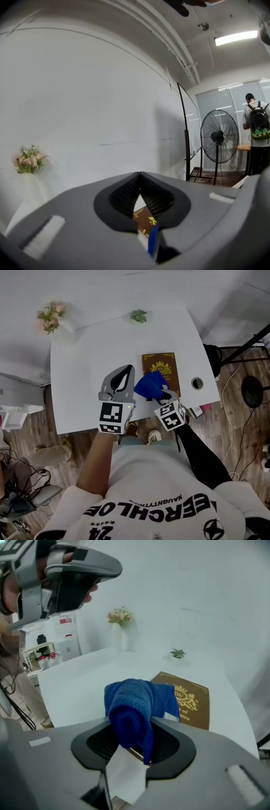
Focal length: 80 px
Operator: Please report the distance between the lens and the cloth located at (x=133, y=706). I need it in centimeters.
Robot: 7.9 cm
Operator: What distance separates the surface at (x=83, y=650) from the camera in centimeters?
Robot: 103.6 cm
Operator: Measure the straight-line distance from the surface at (x=83, y=650) to the cloth located at (x=133, y=706). I need it in centimeters.
Robot: 124.3 cm
Operator: What is the true 3D distance from the surface at (x=129, y=669) to the surface at (x=176, y=670) in centimeters?
Robot: 22.6 cm
Operator: Tell me the distance from the viewpoint to the surface at (x=125, y=644). I need it in centimeters.
Robot: 66.4 cm
Operator: How far away does the surface at (x=179, y=726) sit from the point where this was shot in centimeters?
Robot: 7.0 cm
